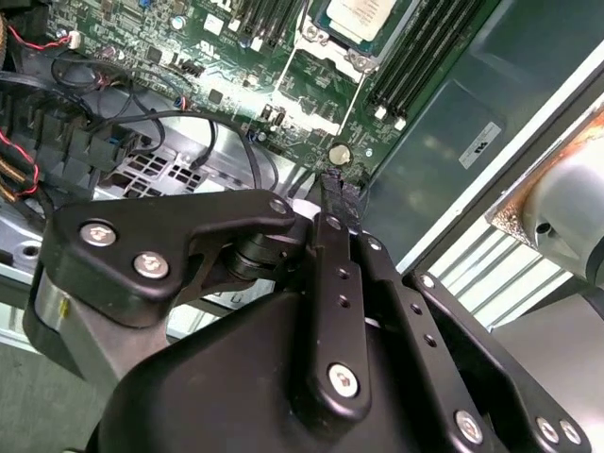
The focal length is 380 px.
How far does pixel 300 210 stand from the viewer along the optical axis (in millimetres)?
135

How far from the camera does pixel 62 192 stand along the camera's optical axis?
0.957ft

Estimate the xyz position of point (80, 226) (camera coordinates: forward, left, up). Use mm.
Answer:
(71, 42, 0)

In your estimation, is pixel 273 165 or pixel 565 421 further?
pixel 273 165

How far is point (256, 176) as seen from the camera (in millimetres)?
305

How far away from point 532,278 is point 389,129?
28.7 cm

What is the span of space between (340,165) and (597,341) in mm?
243

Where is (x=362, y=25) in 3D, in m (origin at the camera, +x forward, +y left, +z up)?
(0.286, -0.048, 0.153)

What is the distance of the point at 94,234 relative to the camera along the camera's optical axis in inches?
2.78

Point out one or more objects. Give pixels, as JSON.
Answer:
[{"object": "cpu", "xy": [363, 12]}]

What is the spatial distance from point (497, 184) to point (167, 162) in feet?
0.964

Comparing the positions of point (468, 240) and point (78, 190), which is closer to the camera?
point (78, 190)

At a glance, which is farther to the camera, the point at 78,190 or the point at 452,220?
the point at 78,190

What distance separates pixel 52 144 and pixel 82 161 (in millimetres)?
24

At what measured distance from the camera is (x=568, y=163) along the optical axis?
0.353 m

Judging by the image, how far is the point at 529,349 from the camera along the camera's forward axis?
0.950 ft

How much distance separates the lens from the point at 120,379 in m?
0.061

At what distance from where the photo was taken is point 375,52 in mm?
302
